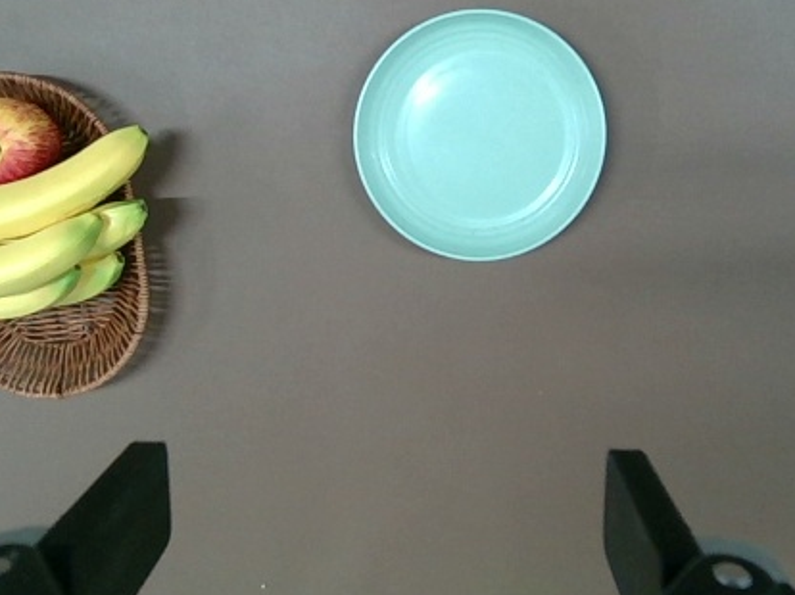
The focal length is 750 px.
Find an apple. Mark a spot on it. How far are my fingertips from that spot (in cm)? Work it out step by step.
Where the fingertips would meet: at (387, 490), depth ≈ 16.4 cm
Apple: at (2, 139), depth ≈ 56.7 cm
Ahead = object depth − fingertip depth = 56.7 − 16.4 = 40.3 cm
Right of the fingertips ≈ -32.1 cm
Down from the fingertips ≈ -11.6 cm
Distance = √(ahead² + right² + down²) = √(40.3² + (-32.1)² + (-11.6)²) = 52.8 cm
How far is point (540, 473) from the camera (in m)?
0.660
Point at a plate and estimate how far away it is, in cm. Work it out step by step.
Position in the image: (481, 125)
Edges: (354, 135), (605, 135)
Size in pixels = 605 − 354 = 251 px
Physical size ≈ 19.9 cm
Depth = focal length × physical size / size in pixels = 750 × 19.9 / 251 = 59.5 cm
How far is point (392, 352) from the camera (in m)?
0.650
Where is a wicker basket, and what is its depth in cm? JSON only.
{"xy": [68, 350], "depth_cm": 66.0}
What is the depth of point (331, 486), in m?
0.677
